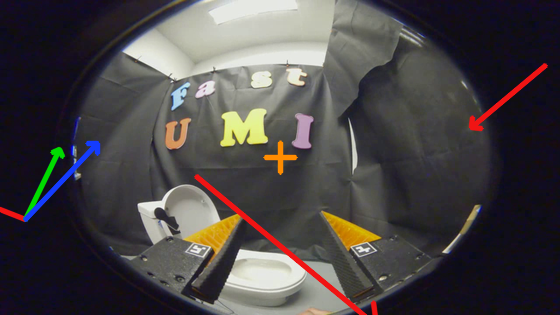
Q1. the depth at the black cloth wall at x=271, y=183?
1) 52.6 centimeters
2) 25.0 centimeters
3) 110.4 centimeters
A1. 3

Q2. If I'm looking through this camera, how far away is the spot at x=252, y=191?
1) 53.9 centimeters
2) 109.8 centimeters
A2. 2

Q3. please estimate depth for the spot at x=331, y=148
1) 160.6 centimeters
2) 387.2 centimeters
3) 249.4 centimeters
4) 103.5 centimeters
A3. 4

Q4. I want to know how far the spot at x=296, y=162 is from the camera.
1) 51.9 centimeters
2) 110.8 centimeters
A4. 2

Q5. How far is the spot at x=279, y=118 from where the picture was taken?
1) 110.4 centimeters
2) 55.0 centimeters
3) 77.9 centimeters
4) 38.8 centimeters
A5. 1

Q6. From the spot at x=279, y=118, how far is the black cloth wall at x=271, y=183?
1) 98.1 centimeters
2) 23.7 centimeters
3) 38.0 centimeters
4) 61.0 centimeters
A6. 4

